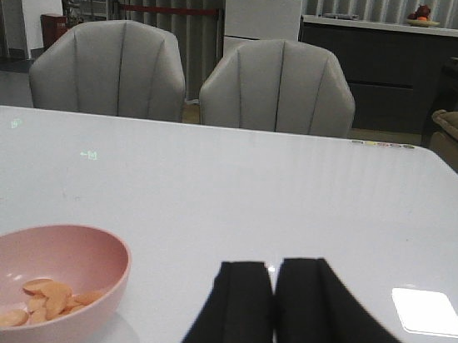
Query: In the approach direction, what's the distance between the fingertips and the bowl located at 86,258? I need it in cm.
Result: 23.3 cm
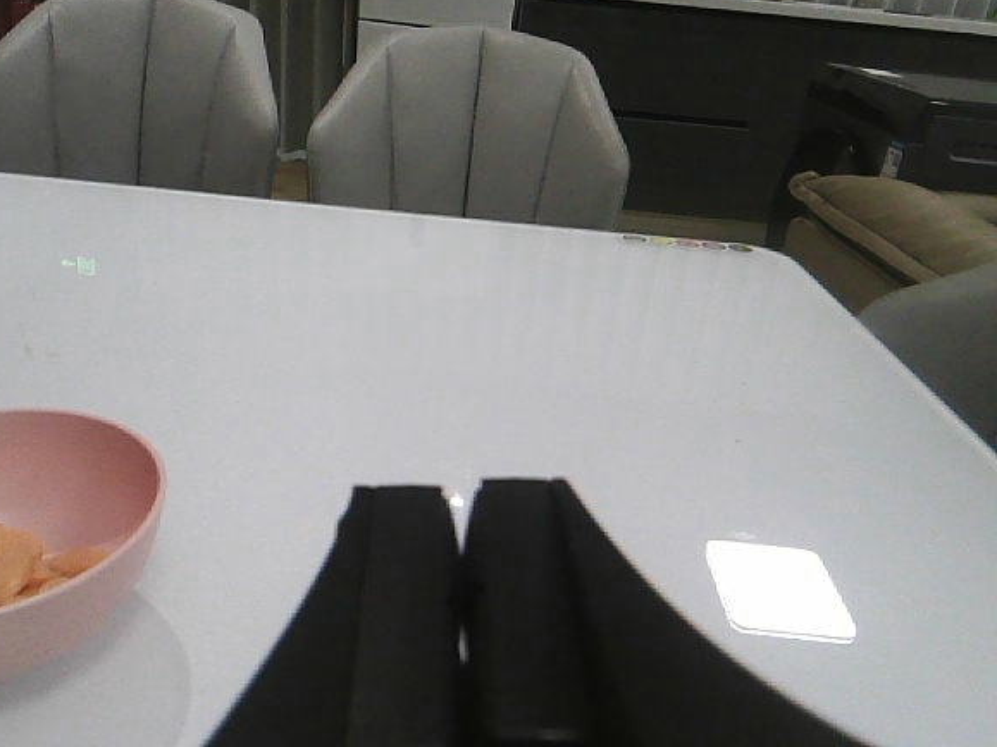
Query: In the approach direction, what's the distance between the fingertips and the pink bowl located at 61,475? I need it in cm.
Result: 23.1 cm
